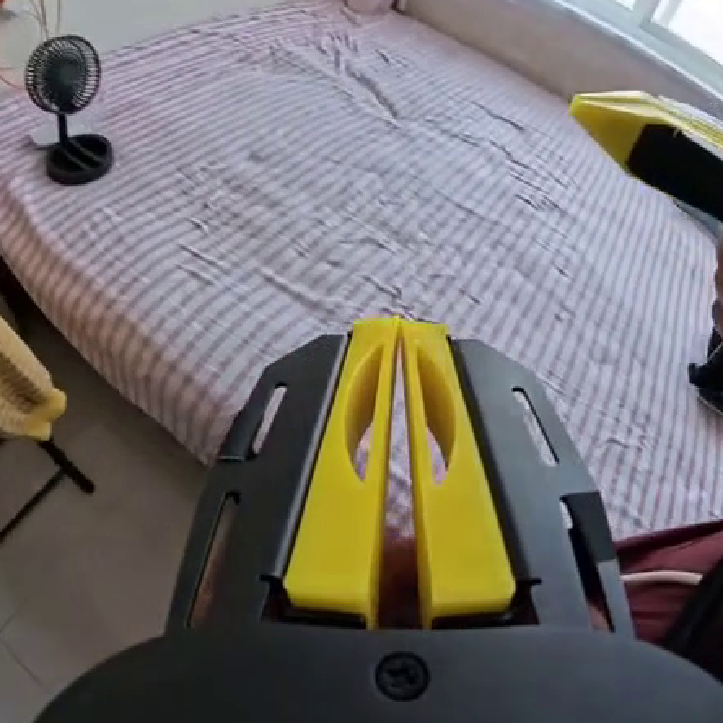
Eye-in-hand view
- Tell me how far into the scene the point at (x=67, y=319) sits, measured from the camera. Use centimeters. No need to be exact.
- 123 cm
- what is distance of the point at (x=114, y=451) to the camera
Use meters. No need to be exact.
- 1.80 m
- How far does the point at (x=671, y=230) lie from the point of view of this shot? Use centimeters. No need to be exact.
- 199 cm
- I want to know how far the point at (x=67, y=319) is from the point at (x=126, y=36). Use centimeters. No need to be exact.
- 153 cm
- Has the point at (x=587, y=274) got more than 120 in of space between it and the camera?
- no
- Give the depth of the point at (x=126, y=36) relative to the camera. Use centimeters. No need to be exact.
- 171 cm
